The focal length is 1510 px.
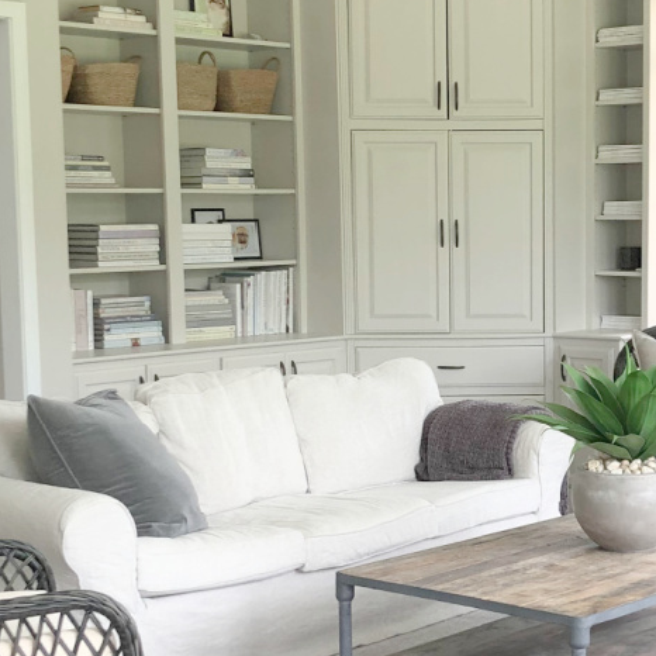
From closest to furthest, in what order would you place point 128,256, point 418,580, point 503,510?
point 418,580 < point 503,510 < point 128,256

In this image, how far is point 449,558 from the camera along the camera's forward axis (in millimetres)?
3897

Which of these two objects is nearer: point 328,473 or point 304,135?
point 328,473

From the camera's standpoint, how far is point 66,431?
4101 millimetres

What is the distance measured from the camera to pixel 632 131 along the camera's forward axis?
689 cm

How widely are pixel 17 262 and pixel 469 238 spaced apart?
2069 millimetres

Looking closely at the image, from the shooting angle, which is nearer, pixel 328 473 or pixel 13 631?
pixel 13 631

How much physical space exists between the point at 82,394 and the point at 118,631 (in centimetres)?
303

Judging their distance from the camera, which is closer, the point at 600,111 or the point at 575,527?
the point at 575,527

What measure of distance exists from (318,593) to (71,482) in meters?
0.80

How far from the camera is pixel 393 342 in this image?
6.74 metres

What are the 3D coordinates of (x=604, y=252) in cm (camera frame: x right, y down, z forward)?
(127, -35, 688)

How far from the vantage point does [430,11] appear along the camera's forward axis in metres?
6.66

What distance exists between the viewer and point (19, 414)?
438cm

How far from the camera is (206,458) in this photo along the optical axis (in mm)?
4666

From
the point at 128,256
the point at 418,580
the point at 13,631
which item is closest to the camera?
the point at 13,631

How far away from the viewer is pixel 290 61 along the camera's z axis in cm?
686

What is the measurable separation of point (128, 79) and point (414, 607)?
267cm

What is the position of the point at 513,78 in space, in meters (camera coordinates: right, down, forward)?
(0.82, -1.11, 6.68)

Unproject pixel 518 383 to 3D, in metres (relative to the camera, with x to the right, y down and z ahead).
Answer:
(0.86, 0.25, 6.76)

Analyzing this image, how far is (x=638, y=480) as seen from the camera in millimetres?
3806

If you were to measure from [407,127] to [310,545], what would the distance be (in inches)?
112

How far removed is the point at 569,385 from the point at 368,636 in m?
1.08
